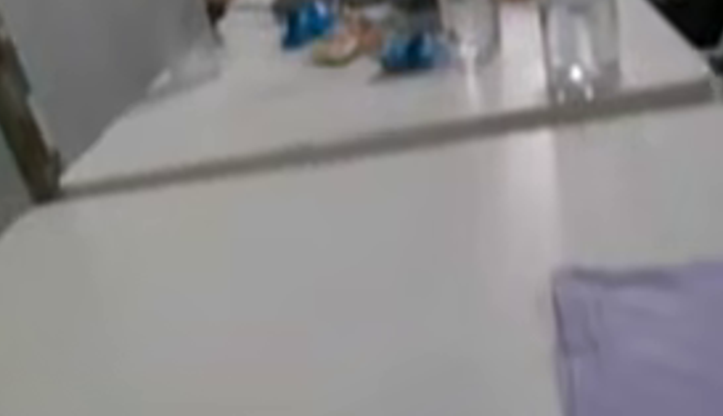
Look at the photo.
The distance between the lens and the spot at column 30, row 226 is 74.0 cm.
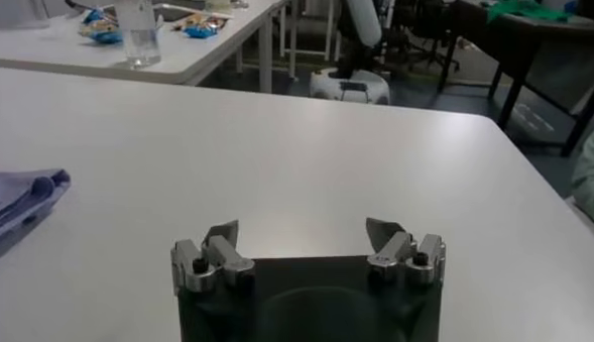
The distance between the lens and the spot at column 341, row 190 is 38.0 cm.
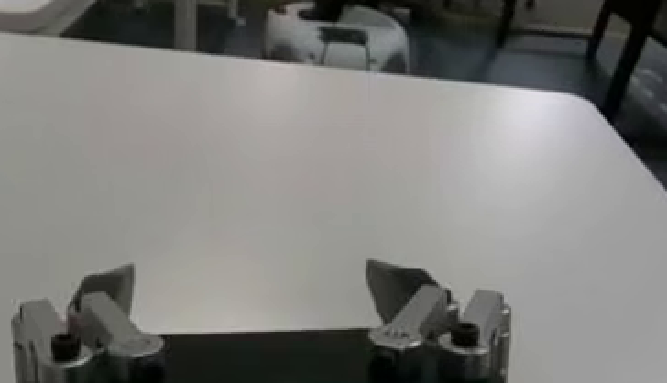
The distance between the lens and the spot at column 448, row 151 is 50.4 cm.
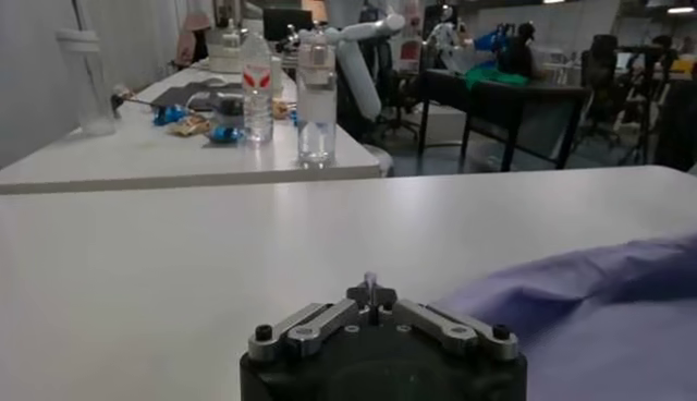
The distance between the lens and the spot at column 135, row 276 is 33.1 cm.
